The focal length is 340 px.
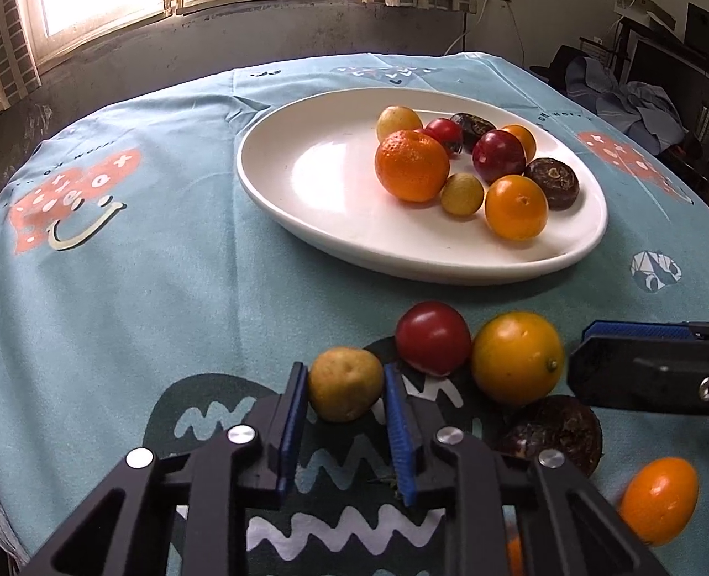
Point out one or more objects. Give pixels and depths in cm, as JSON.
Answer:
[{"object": "blue tablecloth", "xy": [151, 288], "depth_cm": 16.0}, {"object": "white plate", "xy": [322, 200], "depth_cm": 20.4}, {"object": "red fruit", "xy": [432, 338], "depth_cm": 12.3}, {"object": "small yellow-brown fruit", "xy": [345, 385], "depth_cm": 10.8}]

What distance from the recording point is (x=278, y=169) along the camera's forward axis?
21.7cm

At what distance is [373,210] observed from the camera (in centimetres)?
20.0

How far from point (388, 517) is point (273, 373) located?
2.89 inches

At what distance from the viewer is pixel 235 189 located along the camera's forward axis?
219 mm

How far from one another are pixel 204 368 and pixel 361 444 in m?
0.073

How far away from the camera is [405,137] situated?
0.602 ft

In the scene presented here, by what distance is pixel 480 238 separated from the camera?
0.609 feet

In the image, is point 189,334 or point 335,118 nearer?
point 189,334

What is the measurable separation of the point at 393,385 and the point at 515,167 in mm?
181

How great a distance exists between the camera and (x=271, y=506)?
66 millimetres

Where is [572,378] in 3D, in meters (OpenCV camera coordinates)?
(0.056, 0.023, 0.072)

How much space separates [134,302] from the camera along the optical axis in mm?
153

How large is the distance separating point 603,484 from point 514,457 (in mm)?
77

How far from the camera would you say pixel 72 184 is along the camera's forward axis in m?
0.223

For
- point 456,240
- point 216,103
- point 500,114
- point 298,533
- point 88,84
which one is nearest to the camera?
point 298,533

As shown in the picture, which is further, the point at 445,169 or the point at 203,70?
the point at 203,70

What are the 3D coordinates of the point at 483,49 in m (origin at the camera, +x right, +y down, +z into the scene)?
(0.461, -0.835, 0.914)
